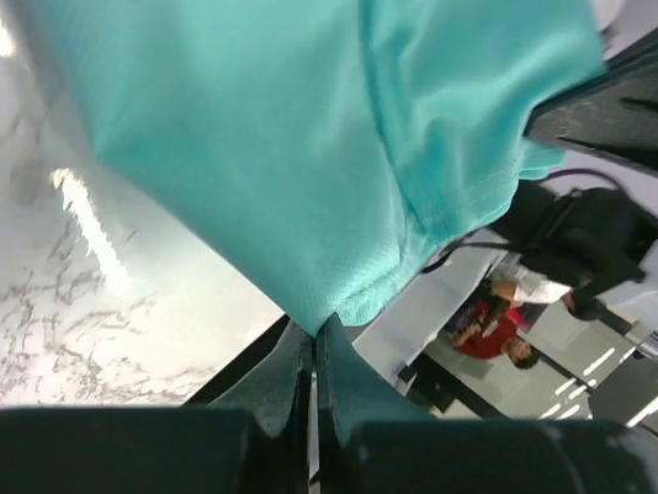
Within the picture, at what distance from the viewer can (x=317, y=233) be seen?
0.15 m

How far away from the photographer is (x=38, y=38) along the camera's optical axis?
0.314ft

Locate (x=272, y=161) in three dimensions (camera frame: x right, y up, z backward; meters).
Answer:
(-0.017, 0.026, -0.147)

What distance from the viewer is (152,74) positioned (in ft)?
0.38

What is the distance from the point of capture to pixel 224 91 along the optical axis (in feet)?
0.44

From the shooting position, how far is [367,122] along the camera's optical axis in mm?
176

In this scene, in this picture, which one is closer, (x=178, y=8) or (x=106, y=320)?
(x=178, y=8)

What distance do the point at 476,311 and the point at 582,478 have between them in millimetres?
3878

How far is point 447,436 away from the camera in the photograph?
32mm

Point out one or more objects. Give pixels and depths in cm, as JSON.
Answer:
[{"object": "cloth", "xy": [288, 122], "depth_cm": 15.1}]

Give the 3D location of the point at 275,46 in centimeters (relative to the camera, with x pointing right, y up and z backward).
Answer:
(-1.6, 5.8, -14.0)

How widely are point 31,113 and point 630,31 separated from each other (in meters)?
0.69

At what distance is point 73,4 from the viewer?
95 millimetres

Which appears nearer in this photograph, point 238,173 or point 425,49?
point 238,173

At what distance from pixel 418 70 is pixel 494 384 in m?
4.74

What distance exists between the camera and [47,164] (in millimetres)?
113

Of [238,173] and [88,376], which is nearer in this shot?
[238,173]

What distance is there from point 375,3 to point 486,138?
7.1cm
